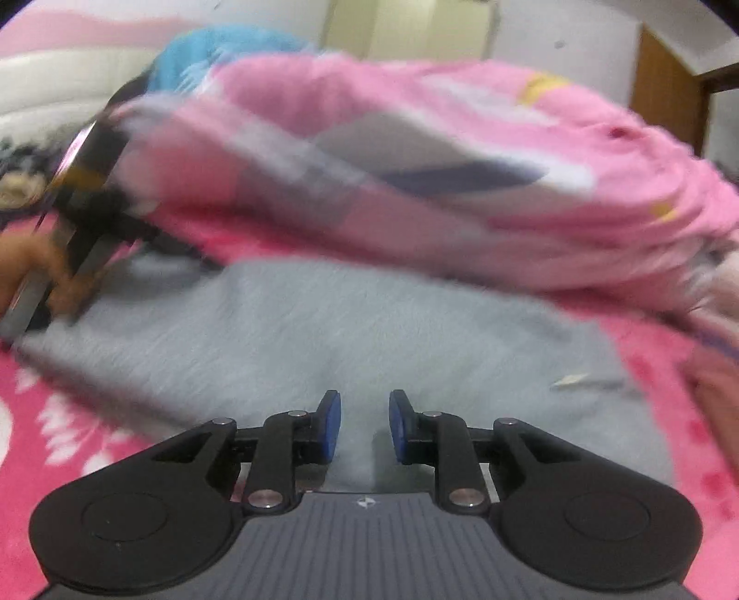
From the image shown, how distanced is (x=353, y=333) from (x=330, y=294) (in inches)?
2.12

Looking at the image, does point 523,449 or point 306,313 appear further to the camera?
point 306,313

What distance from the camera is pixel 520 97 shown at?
0.41 meters

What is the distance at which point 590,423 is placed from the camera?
0.19 meters

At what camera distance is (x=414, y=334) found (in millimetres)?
268

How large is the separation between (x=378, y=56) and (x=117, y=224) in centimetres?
225.5

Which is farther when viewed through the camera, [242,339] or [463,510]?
[242,339]

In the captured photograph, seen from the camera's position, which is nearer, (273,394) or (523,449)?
(523,449)

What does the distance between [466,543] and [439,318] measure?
248mm

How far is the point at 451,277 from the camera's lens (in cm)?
42.4

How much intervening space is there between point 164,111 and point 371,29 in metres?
2.03

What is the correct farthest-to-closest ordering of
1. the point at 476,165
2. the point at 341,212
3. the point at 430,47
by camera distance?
the point at 430,47 → the point at 341,212 → the point at 476,165

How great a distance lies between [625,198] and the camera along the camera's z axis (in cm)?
33.2

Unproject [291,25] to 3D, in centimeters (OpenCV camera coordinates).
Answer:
(-43.6, -171.7, 144.8)

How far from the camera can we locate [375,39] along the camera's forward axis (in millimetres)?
1701

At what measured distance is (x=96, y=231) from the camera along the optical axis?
0.19 m

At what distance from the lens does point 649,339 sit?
410mm

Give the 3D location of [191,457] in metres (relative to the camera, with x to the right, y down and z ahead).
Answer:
(-0.044, 0.036, 0.074)

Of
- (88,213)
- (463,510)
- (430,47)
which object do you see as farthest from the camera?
(430,47)

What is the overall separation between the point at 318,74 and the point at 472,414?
403 mm

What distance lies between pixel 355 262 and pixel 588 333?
0.28 metres

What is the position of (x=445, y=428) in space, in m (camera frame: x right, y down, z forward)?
(0.022, 0.032, 0.092)

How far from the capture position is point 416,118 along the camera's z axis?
12.71 inches
